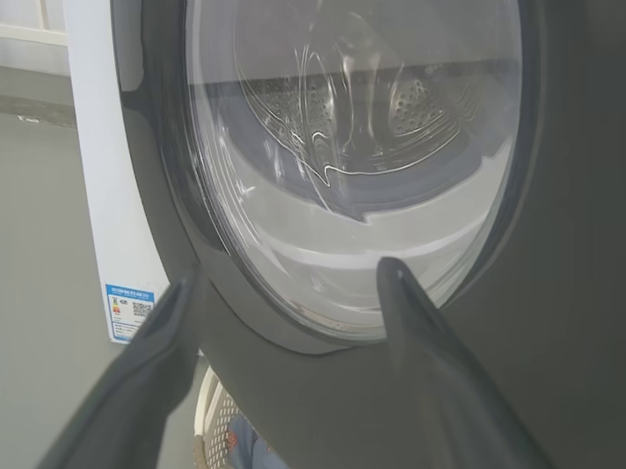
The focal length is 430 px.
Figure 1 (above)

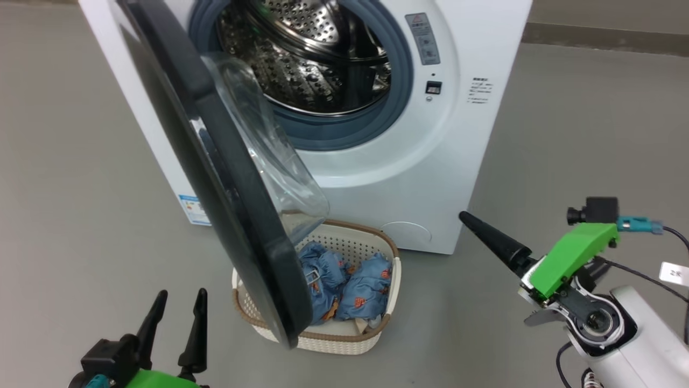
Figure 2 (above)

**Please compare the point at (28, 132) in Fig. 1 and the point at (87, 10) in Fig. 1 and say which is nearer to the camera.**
The point at (87, 10) in Fig. 1.

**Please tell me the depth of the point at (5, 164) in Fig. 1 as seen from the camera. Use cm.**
Around 103.4 centimetres.

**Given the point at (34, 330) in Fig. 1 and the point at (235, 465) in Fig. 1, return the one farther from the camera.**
The point at (34, 330) in Fig. 1.

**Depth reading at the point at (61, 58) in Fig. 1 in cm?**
Around 136.2 centimetres.

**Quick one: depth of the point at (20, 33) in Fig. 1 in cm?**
Around 125.7 centimetres.

